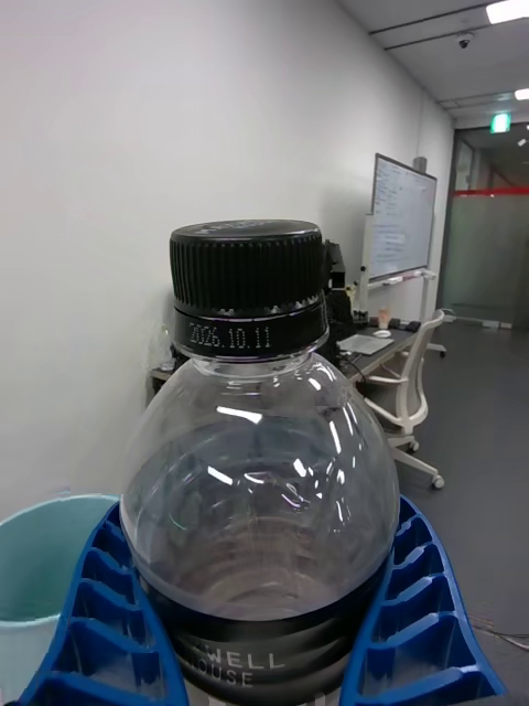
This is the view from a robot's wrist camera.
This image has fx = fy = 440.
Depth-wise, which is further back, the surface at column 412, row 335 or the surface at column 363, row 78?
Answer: The surface at column 363, row 78
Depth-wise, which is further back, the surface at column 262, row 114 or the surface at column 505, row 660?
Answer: The surface at column 262, row 114
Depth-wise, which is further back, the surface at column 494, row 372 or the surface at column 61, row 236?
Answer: The surface at column 494, row 372
